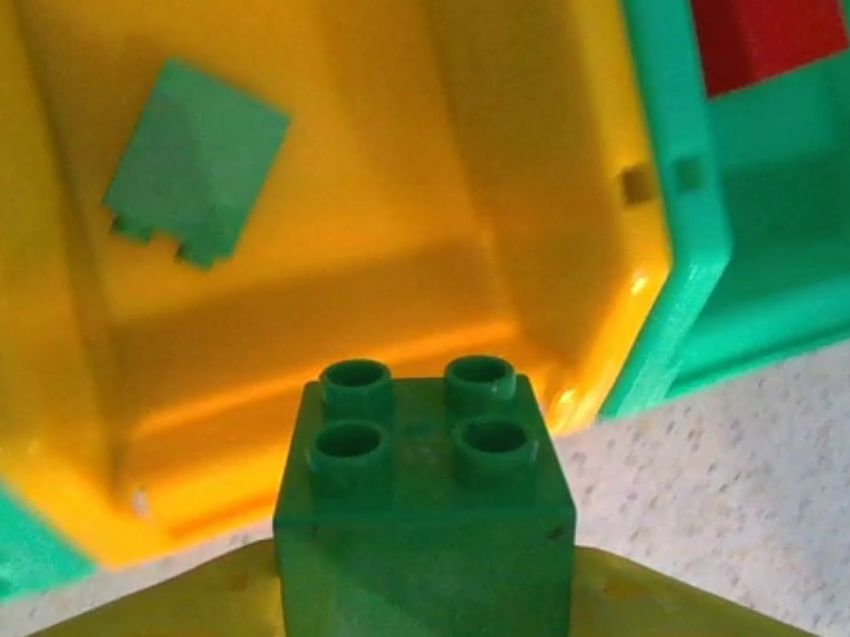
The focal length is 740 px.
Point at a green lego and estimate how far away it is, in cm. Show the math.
Pixel: (424, 519)
Edges: (280, 568), (573, 558)
Size in the image = sqrt((573 - 280)^2 + (568 - 558)^2) = 293 px
Actual size ≈ 3.0 cm
Distance from the camera = focal length * actual size / size in the image = 740 * 3.0 / 293 = 7.6 cm
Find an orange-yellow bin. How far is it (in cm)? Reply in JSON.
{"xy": [462, 203], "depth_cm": 20.1}
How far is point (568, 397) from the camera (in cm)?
16.9
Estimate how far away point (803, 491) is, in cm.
24.1
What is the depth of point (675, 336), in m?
0.158
